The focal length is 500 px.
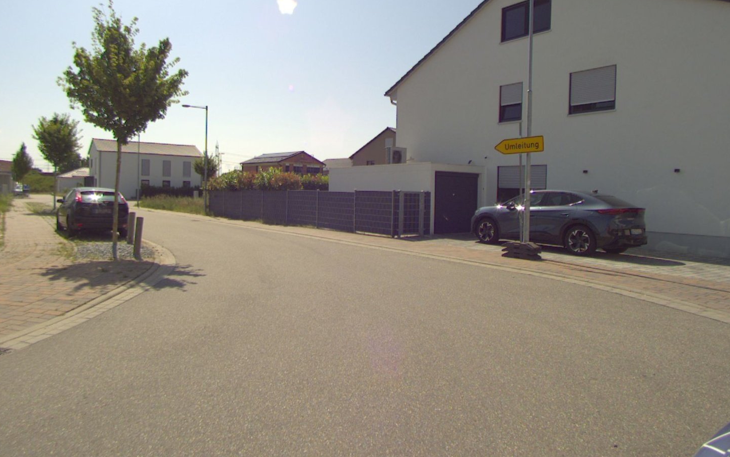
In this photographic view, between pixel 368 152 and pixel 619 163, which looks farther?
pixel 368 152

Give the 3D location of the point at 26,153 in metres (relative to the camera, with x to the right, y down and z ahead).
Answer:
(-40.68, -8.58, 56.28)

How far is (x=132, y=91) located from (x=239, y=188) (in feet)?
48.9

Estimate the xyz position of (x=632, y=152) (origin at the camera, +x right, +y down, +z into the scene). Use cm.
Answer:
(778, -217, 1535)

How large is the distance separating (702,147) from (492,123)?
21.7 feet

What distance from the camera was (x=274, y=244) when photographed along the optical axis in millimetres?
13919

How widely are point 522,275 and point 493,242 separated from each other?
530 centimetres

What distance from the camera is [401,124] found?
74.1ft

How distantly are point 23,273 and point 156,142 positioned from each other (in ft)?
219

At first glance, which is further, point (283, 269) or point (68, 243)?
point (68, 243)

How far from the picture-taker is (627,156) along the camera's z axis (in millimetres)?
15475

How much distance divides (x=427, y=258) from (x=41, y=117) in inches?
1003

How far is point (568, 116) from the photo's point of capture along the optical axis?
55.0ft

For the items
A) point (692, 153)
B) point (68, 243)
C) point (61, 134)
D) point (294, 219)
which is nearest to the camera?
point (68, 243)

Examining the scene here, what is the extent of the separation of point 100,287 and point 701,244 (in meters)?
14.6

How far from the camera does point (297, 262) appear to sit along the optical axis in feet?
35.6

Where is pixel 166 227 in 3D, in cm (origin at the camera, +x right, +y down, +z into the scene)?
(-797, -4, 1939)

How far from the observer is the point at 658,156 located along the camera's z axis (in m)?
14.8

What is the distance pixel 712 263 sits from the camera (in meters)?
11.9

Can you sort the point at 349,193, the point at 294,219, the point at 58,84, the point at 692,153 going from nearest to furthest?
the point at 58,84 < the point at 692,153 < the point at 349,193 < the point at 294,219

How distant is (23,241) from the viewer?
12.5 metres

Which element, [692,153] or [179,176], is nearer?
[692,153]

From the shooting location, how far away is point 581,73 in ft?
54.0
